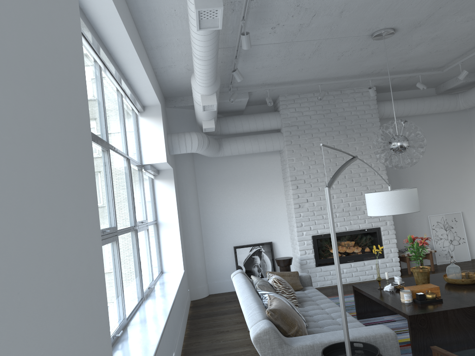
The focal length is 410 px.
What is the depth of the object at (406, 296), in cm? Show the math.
Edges: (406, 289), (406, 303)
Physical size ≈ 12.9 cm
Apparent size = 303 - 289 = 14 px
Depth = focal length · physical size / apparent size = 410 · 12.9 / 14 = 377.8 cm
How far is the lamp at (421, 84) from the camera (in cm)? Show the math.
Edges: (418, 75), (426, 89)
Physical size ≈ 23.6 cm
Apparent size = √((426 - 418)² + (89 - 75)²) = 16 px
Depth = focal length · physical size / apparent size = 410 · 23.6 / 16 = 604.8 cm
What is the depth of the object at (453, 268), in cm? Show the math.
Edges: (451, 255), (453, 279)
Physical size ≈ 25.5 cm
Apparent size = √((453 - 451)² + (279 - 255)²) = 24 px
Depth = focal length · physical size / apparent size = 410 · 25.5 / 24 = 435.6 cm
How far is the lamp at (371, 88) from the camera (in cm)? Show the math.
Edges: (370, 80), (372, 96)
Physical size ≈ 25.2 cm
Apparent size = √((372 - 370)² + (96 - 80)²) = 16 px
Depth = focal length · physical size / apparent size = 410 · 25.2 / 16 = 645.8 cm
